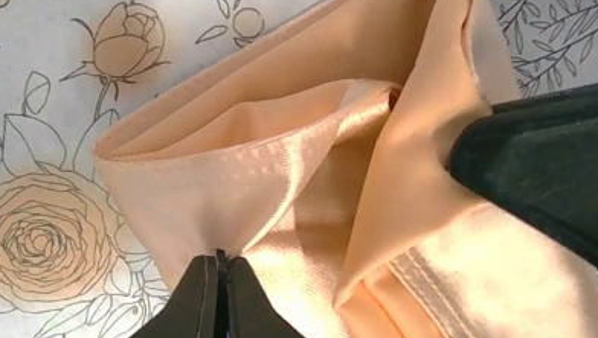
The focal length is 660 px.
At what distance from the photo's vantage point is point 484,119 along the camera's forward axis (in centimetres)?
14.1

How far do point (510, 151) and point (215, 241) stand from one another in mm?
64

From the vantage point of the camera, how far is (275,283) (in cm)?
15.6

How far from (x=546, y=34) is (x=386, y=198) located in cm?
7.8

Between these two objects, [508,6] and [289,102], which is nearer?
[289,102]

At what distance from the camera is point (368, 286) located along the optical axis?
0.155m

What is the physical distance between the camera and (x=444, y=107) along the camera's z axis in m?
0.141

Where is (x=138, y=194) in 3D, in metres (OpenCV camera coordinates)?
(-0.036, 0.006, 0.142)

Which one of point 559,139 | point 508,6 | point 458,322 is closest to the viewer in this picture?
point 559,139

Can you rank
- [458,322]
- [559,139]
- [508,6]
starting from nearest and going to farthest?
[559,139], [458,322], [508,6]

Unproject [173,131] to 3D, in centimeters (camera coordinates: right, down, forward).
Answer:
(-2.9, -0.9, 14.8)

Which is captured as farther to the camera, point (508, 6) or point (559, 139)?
point (508, 6)

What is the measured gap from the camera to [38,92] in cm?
15.1

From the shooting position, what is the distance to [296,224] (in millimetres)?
154

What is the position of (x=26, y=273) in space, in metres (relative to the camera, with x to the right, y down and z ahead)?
(-0.072, 0.028, 0.167)

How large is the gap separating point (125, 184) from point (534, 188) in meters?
0.086

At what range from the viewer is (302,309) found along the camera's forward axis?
160mm

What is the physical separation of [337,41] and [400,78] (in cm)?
1.8

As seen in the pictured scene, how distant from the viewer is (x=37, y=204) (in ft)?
0.528

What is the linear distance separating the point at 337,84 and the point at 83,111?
0.062 meters

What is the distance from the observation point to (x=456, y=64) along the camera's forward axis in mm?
142

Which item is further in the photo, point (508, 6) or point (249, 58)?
point (508, 6)

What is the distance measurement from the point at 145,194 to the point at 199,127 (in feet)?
0.065
